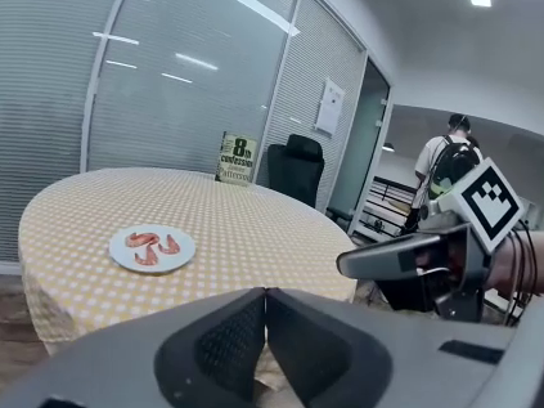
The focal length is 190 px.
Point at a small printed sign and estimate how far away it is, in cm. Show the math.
Position in the image: (235, 158)
Opposite edges: (220, 156), (253, 161)
Size in pixels = sqrt((253 - 220)^2 + (161 - 156)^2) = 33 px
Actual size: about 16.6 cm
Depth = focal length * actual size / size in pixels = 190 * 16.6 / 33 = 95.6 cm
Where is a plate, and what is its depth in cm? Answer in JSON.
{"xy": [125, 251], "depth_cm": 28.3}
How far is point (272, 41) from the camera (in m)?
1.145
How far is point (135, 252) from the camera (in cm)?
28.9
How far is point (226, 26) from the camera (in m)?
0.951
